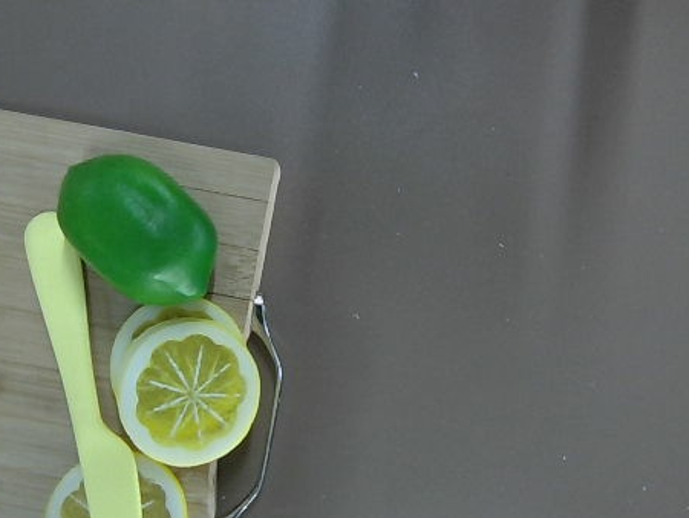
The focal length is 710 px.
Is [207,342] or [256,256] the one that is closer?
[207,342]

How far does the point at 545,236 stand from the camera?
0.333 meters

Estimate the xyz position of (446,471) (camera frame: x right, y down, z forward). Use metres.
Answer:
(0.046, 0.096, 0.318)

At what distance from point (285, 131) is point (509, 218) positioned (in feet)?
0.371

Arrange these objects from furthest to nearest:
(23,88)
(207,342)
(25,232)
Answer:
1. (23,88)
2. (25,232)
3. (207,342)

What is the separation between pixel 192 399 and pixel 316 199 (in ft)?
0.353

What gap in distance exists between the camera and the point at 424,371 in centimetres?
32.4

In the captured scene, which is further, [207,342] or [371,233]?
[371,233]

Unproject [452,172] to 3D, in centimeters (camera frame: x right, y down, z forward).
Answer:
(5.1, -4.1, 33.6)

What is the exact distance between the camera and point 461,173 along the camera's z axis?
1.102 ft

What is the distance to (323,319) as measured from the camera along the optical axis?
325 mm

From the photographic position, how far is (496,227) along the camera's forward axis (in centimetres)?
33.3

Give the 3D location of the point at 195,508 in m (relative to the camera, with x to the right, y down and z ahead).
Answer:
(-0.063, 0.105, 0.297)

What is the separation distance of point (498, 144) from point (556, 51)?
55mm

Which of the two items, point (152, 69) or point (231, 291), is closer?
point (231, 291)

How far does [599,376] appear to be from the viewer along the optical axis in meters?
0.326

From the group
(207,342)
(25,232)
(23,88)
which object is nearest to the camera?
(207,342)

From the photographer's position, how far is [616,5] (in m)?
0.348

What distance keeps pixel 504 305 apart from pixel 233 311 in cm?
12.4

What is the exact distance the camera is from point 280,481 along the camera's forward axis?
316 millimetres

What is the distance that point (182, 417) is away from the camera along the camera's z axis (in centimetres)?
28.6

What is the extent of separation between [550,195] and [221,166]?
0.505 feet

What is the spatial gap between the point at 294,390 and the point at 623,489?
0.515ft
